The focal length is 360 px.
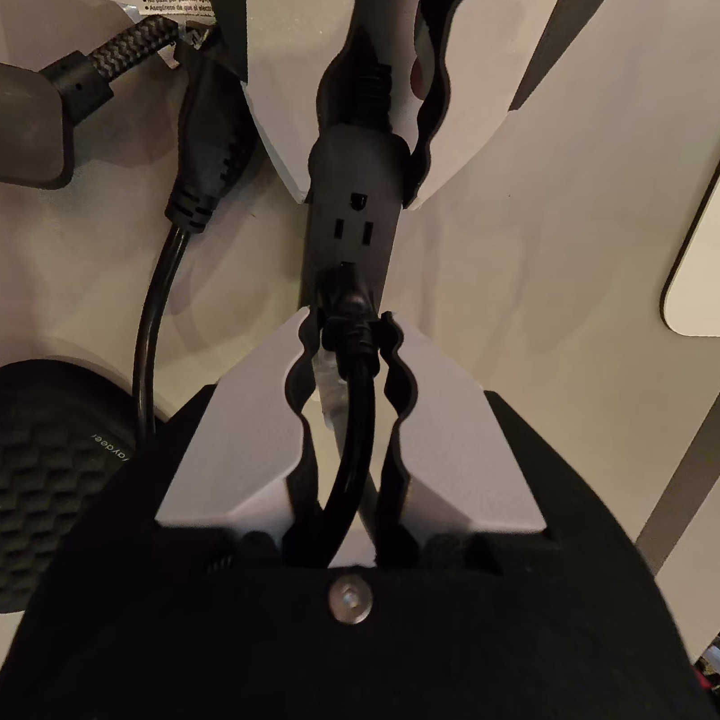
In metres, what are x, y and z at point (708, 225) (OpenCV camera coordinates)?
(0.193, -0.075, 0.206)

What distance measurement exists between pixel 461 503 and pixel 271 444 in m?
0.040

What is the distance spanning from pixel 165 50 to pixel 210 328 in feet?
0.385

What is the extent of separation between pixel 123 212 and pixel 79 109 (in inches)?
1.87

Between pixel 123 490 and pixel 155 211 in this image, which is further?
pixel 155 211

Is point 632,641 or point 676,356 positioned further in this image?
point 676,356

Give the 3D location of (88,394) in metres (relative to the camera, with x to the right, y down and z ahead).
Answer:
(-0.141, 0.017, 0.182)

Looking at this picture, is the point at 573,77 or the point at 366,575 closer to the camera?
the point at 366,575

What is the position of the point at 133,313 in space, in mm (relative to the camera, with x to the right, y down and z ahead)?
(-116, -24, 180)

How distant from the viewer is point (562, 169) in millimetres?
184

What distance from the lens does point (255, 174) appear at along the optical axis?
162 mm

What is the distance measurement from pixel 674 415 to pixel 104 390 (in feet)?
1.241

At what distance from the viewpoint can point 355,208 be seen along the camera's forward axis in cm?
15.5

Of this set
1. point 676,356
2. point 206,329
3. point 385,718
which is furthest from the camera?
point 676,356

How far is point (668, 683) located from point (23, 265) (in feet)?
0.796

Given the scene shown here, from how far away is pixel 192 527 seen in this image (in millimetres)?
62

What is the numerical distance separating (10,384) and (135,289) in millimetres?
76

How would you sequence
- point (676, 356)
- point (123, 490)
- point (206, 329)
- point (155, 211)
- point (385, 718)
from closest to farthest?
point (385, 718) → point (123, 490) → point (155, 211) → point (206, 329) → point (676, 356)

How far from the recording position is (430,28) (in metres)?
0.103

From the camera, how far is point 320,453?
0.239m

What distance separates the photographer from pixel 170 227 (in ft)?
0.543

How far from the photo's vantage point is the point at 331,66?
0.102m

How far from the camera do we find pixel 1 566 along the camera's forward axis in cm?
21.2
